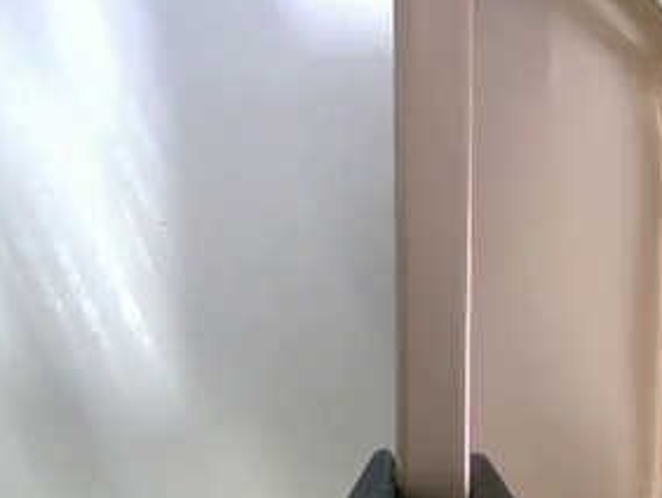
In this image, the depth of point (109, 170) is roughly 8 in.
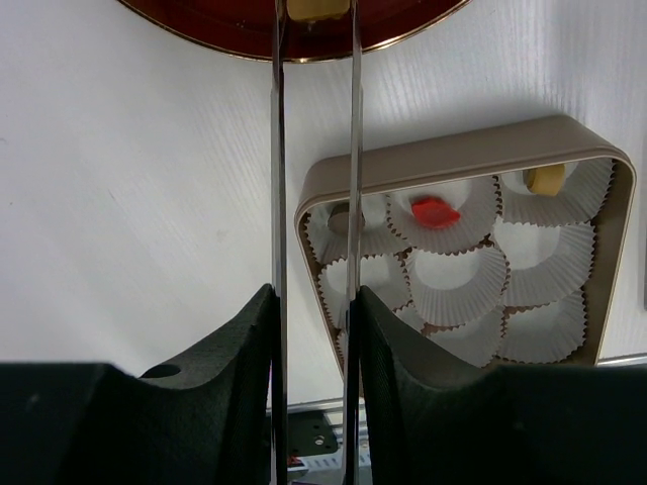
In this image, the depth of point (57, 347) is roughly 16 in.
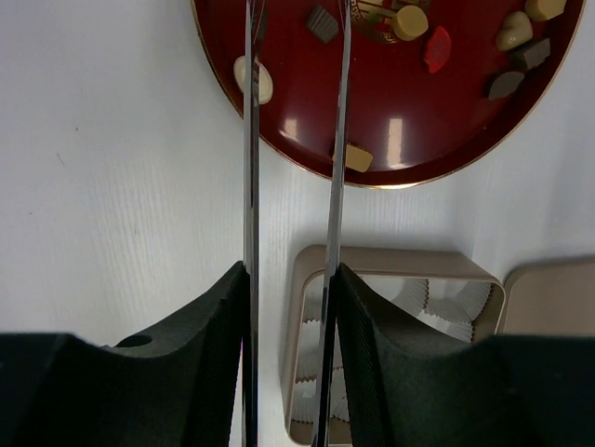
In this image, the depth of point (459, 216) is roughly 14 in.
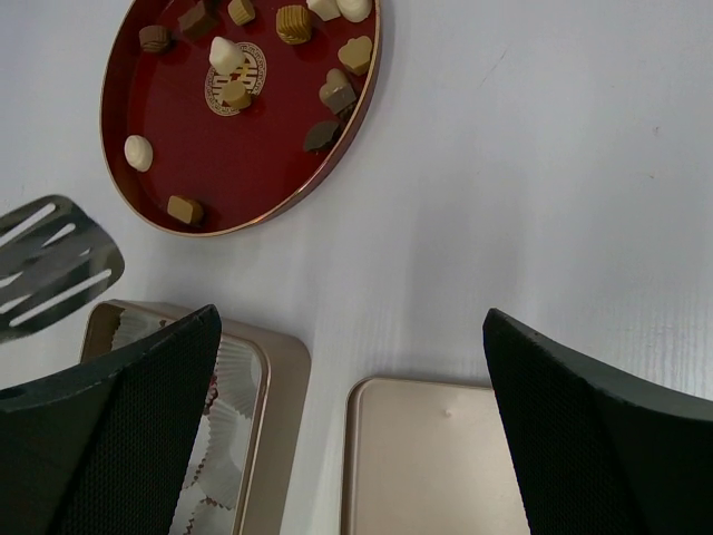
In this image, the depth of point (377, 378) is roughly 12 in.
